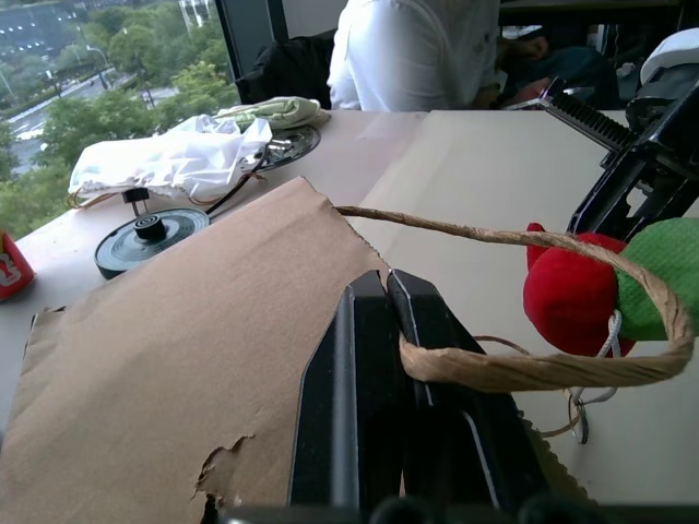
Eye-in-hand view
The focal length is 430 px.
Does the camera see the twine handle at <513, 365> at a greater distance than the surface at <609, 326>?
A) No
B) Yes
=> A
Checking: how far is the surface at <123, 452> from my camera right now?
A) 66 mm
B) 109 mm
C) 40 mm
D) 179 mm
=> B
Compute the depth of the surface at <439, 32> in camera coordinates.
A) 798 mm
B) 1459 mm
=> A
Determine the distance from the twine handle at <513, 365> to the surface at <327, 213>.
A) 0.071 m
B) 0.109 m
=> B
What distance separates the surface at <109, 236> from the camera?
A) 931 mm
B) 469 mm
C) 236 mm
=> B
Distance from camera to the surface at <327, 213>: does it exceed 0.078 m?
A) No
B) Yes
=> B
